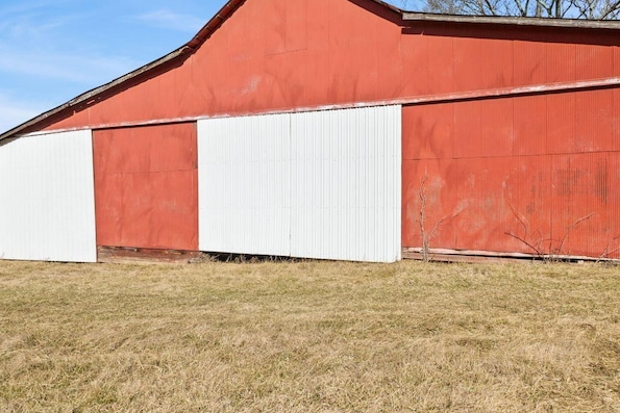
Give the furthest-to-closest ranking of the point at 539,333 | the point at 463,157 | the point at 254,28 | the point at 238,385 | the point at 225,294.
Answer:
the point at 254,28
the point at 463,157
the point at 225,294
the point at 539,333
the point at 238,385

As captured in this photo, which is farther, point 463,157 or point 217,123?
point 217,123

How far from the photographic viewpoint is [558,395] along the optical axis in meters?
3.68

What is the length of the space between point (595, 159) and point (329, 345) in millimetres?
7107

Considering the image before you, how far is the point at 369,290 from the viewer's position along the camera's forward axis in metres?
8.30

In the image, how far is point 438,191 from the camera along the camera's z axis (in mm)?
10553

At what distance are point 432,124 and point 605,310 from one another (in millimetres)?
5544

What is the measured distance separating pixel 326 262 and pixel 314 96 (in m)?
3.96

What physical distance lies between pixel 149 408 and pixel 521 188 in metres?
8.47

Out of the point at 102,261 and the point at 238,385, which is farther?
the point at 102,261

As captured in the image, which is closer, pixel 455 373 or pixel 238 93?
pixel 455 373

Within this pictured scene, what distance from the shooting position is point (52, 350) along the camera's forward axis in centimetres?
525

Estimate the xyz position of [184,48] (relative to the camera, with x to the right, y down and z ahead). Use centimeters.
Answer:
(-326, -413, 1287)

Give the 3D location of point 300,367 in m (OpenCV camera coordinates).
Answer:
(-0.09, 1.48, 4.44)

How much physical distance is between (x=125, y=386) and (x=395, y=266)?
23.3ft

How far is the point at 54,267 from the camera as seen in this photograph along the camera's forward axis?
1331cm

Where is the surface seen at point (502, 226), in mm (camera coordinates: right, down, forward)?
(3948, 410, 10013)

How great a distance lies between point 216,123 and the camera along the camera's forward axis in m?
12.7

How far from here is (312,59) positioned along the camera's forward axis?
11744 millimetres

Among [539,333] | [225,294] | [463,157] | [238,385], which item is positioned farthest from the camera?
[463,157]

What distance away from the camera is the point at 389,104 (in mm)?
10973

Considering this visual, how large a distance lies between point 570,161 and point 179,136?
30.8ft

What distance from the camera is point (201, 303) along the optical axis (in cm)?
774
